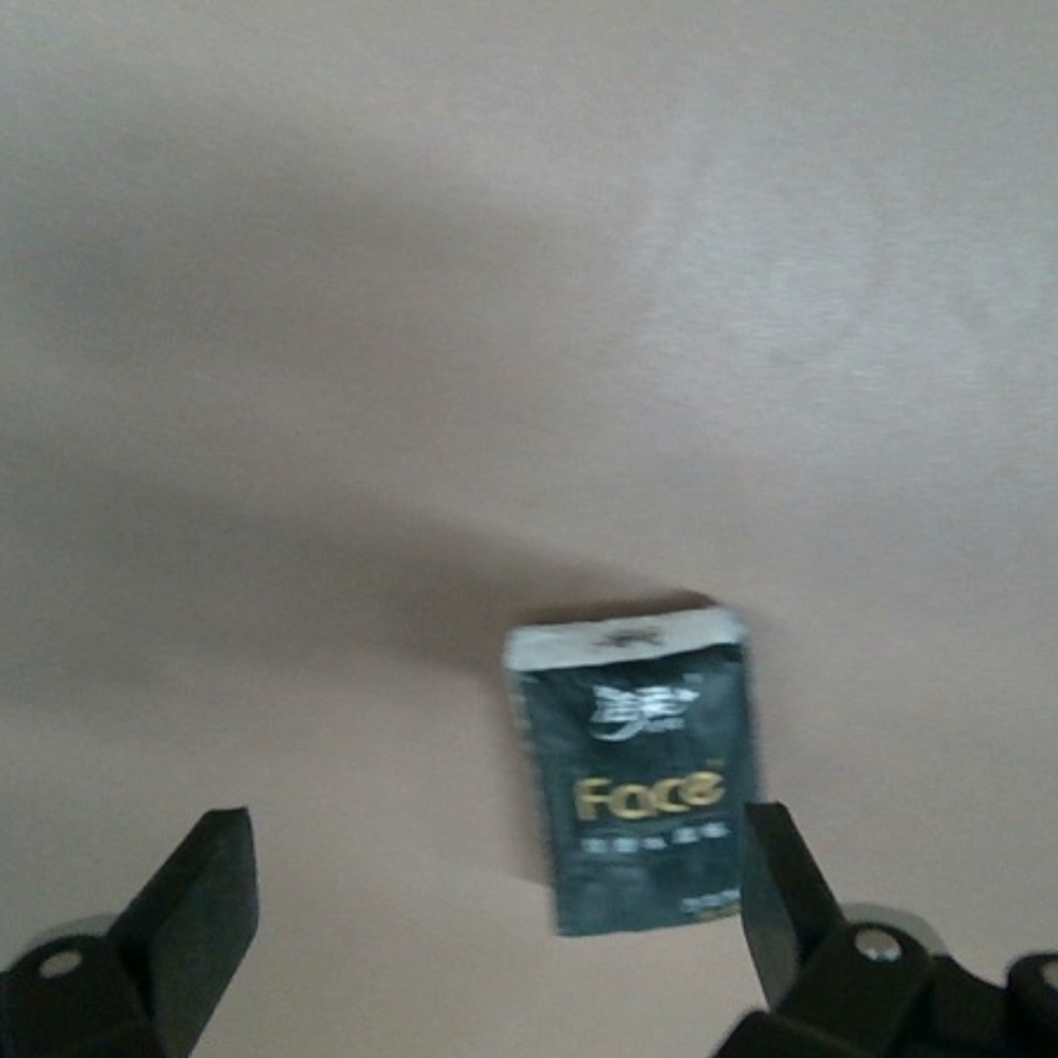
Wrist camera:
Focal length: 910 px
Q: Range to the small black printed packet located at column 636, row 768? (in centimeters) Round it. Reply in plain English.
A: Along the camera's viewing axis, the small black printed packet located at column 636, row 768 is 20 cm out.
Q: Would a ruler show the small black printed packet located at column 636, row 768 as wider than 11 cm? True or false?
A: false
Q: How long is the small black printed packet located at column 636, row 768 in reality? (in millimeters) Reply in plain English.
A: The estimate for the length of the small black printed packet located at column 636, row 768 is 71 mm.
